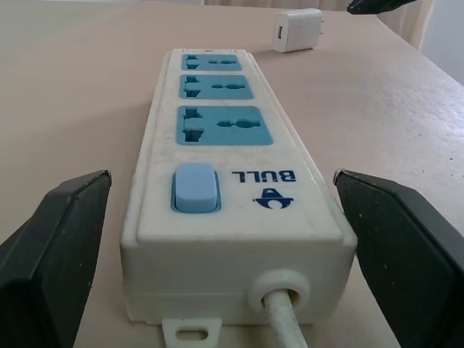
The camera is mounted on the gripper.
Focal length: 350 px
- To pick up the small white boxy charger near [298, 29], how wide is it across? Report lengths in centimeters. Format: JSON
- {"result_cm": 4.9}
- Camera distance of the small white boxy charger near [298, 29]? Report lengths in centimeters. Format: JSON
- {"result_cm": 33.0}
- What is the distance between the camera and the long white power strip near [235, 199]? Report lengths in centimeters. Format: JSON
- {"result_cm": 9.2}
- 7.3 centimeters of clearance, enough for the long white power strip near [235, 199]? Format: JSON
- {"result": true}
- what's the real distance the long white power strip near [235, 199] to the small white boxy charger near [298, 29]
Report lengths in centimeters. Format: JSON
- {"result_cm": 29.0}
